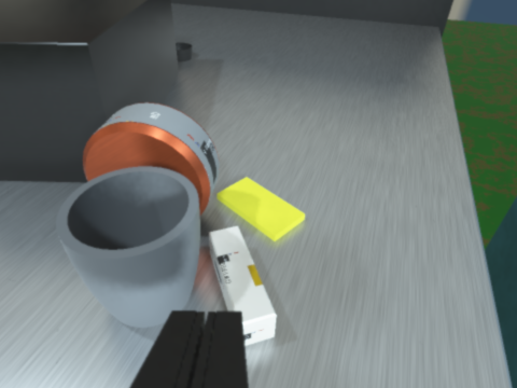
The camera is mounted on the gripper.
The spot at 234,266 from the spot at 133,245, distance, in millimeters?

66

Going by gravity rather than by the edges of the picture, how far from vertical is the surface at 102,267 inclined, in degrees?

1

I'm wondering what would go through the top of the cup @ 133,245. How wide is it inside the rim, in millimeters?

57

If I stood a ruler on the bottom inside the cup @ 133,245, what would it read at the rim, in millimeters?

64

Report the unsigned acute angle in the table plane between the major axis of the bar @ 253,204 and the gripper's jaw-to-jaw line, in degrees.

47

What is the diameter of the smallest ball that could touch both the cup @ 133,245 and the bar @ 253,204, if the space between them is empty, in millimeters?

56

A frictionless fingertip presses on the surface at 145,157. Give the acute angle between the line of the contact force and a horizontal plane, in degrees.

0

